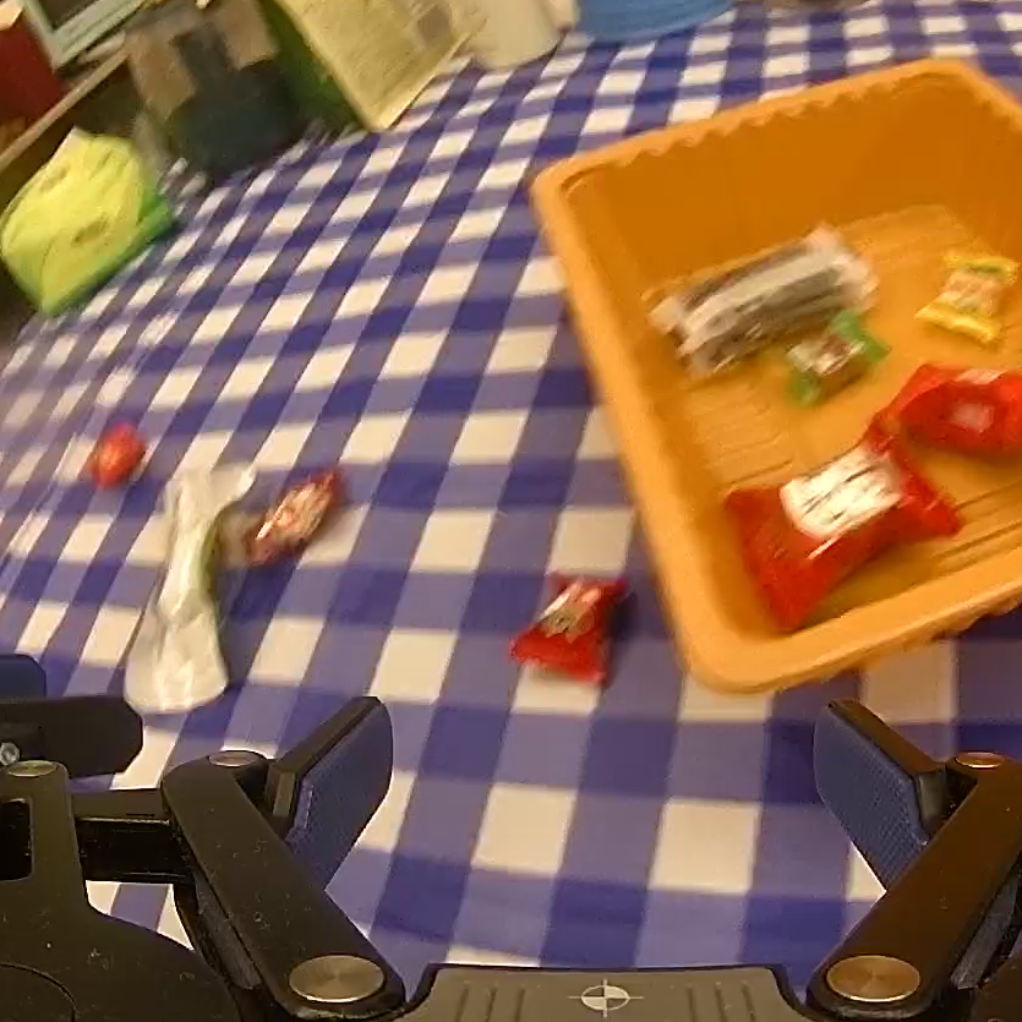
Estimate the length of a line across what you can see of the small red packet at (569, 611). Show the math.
Actual size ≈ 3.2 cm
Edges: (556, 671), (578, 576)
Size in the image = √((578 − 556)² + (671 − 576)²) = 98 px
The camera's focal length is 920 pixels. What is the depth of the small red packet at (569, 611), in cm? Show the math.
Depth = focal length × actual size / size in the image = 920 × 3.2 / 98 = 30.0 cm
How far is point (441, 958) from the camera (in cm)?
24.8
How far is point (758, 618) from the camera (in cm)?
26.4
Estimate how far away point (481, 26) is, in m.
0.642
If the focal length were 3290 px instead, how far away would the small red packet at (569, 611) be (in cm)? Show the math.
Depth = focal length × actual size / size in the image = 3290 × 3.2 / 98 = 107.4 cm
